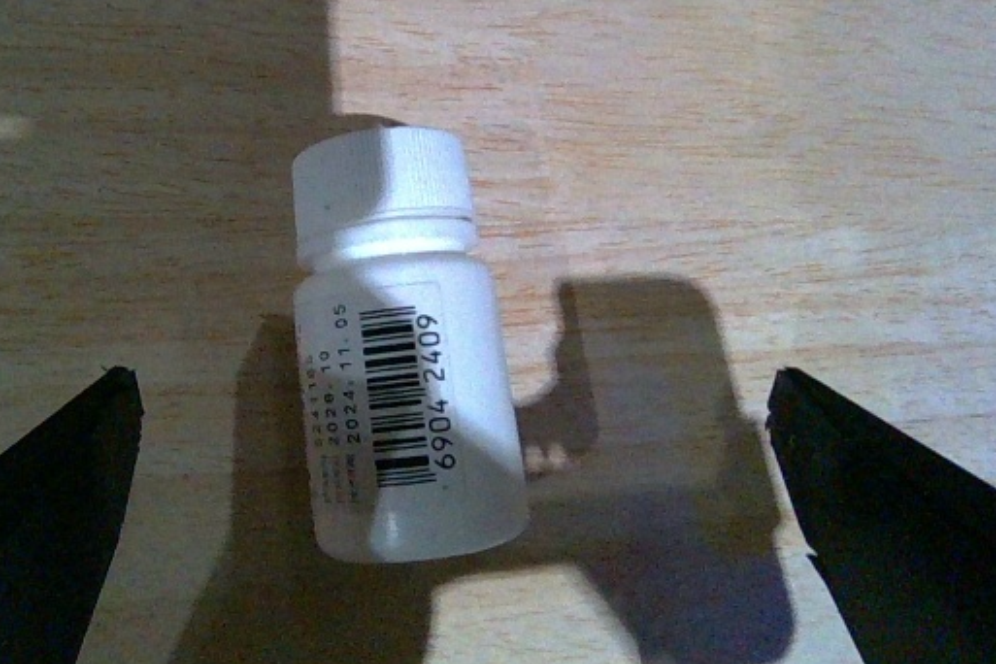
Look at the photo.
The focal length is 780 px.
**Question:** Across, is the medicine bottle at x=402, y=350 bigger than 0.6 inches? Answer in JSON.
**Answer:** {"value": true}

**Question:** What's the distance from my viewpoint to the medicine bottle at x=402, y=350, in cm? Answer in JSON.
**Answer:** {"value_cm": 9.7}

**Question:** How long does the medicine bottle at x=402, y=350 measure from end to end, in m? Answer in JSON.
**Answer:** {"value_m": 0.054}

